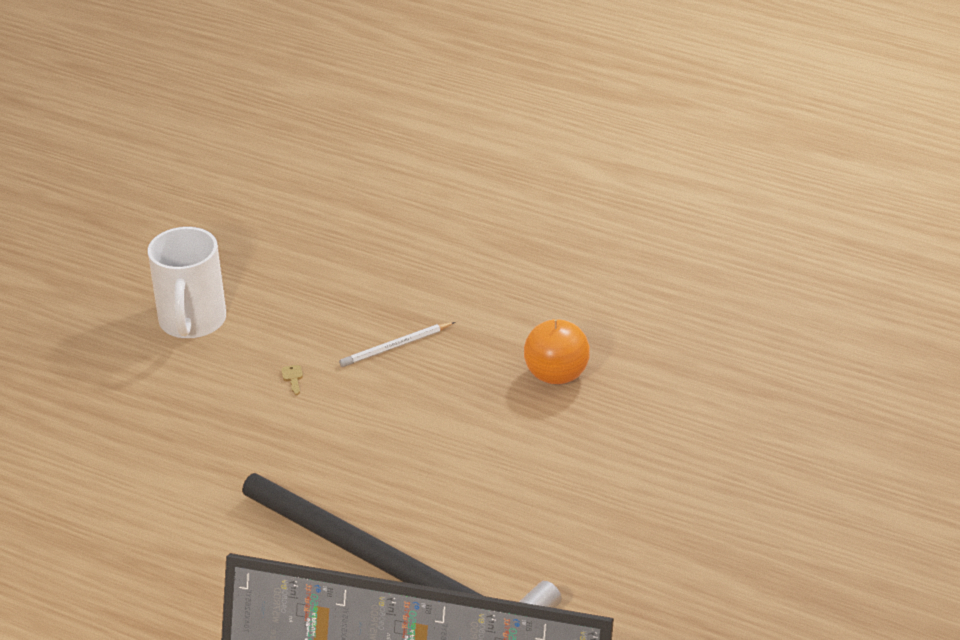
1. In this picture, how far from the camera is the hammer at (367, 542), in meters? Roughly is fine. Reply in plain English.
The camera is 2.5 m from the hammer at (367, 542).
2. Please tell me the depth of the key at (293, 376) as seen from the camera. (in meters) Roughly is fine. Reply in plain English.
Looks like 2.7 m.
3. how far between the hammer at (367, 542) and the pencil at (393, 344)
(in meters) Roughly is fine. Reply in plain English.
I get 0.3 m.
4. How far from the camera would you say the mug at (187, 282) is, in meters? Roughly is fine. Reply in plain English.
It's 2.8 m away.
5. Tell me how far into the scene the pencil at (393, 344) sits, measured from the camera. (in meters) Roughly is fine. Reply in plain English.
Around 2.8 m.
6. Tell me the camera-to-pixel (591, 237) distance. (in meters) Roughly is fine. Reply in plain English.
Estimated at 2.9 m.
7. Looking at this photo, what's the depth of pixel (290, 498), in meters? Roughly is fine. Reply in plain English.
It's about 2.6 m away.
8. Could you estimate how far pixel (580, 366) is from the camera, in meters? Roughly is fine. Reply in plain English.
Pixel (580, 366) sits about 2.7 m away.
